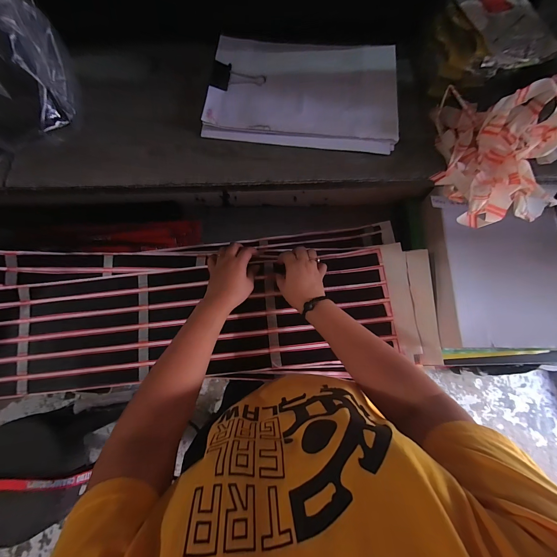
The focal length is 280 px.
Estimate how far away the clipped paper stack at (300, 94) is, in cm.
33.1
